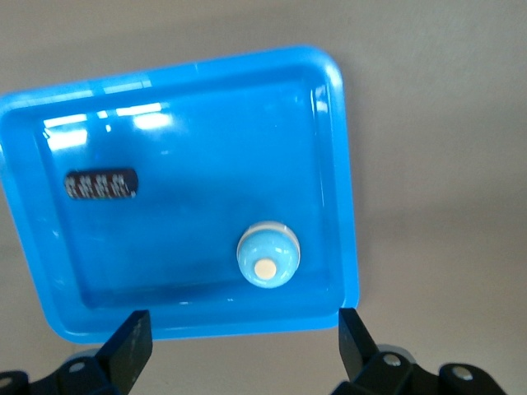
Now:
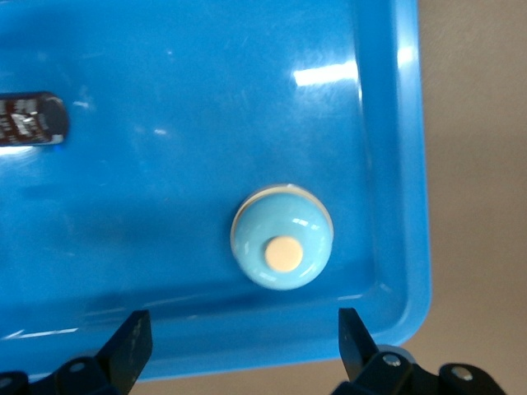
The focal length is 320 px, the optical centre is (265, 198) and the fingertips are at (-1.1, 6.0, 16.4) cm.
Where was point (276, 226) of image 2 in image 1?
[261, 252]
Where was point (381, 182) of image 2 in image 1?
[330, 225]
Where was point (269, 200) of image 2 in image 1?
[259, 234]
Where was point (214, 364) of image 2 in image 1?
[225, 329]
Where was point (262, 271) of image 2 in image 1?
[253, 277]
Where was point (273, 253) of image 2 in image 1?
[259, 268]
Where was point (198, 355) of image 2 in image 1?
[215, 324]
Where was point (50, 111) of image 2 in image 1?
[130, 180]
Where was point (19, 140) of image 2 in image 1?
[112, 196]
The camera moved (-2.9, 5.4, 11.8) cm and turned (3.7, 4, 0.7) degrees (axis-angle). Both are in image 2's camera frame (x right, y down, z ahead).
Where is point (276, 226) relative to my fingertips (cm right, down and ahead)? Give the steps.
Match in image 1: (261, 252)
Lens distortion: small
Without the rotation = (261, 252) rotated by (-3.7, -4, -0.7) degrees = (239, 274)
Disparity in y = 274 − 226 = 48 px
Pixels from centre = 274 − 198 = 76 px
Depth = (focal length × move down − pixels from centre × move ahead) / disparity = (320 × 5.4 − 76 × 11.8) / 48 = (1728 − 896.8) / 48 = 831.2 / 48 = 17.3 cm
Right of the camera = (x − centre x) × depth / focal length = (276 − 265) × 17.3 / 320 = 0.6 cm
Down from the camera = (y − centre y) × depth / focal length = (226 − 198) × 17.3 / 320 = 1.5 cm
Offset = (right, down, depth) − fingertips = (0.6, 1.5, 17.3) − (-1.1, 6.0, 16.4) = (1.7, -4.5, 0.9) cm
Between the fingers? no
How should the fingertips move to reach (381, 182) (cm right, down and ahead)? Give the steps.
Match in image 1: (330, 225)
Lens distortion: small
Without the rotation = (330, 225) rotated by (-3.7, -4, -0.7) degrees = (308, 245)
Disparity in x = 308 − 381 = -73 px
Pixels from centre = 308 − 265 = 43 px
Depth = (focal length × move right − pixels from centre × move ahead) / disparity = (320 × (-2.9) − 43 × 11.8) / (-73) = (-928 − 507.4) / (-73) = -1435.4 / (-73) = 19.7 cm
Right of the camera = (x − centre x) × depth / focal length = (381 − 265) × 19.7 / 320 = 7.1 cm
Down from the camera = (y − centre y) × depth / focal length = (182 − 198) × 19.7 / 320 = -1.0 cm
Offset = (right, down, depth) − fingertips = (7.1, -1.0, 19.7) − (-1.1, 6.0, 16.4) = (8.2, -7.0, 3.3) cm
Between the fingers? no
